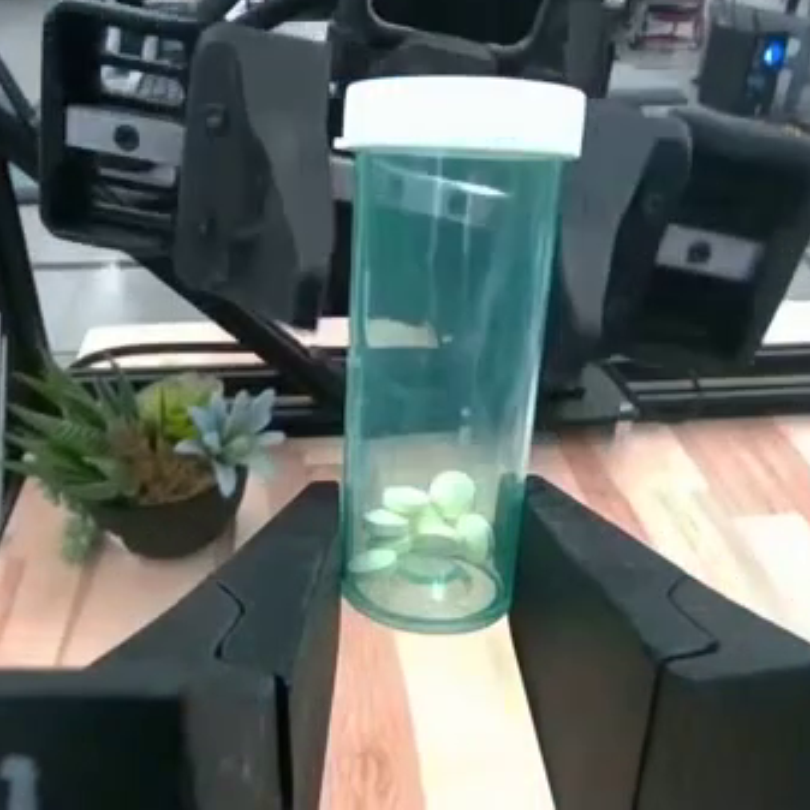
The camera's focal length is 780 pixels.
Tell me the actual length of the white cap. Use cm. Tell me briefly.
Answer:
close to 2.6cm
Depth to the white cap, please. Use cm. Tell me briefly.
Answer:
About 8.3cm from the camera.
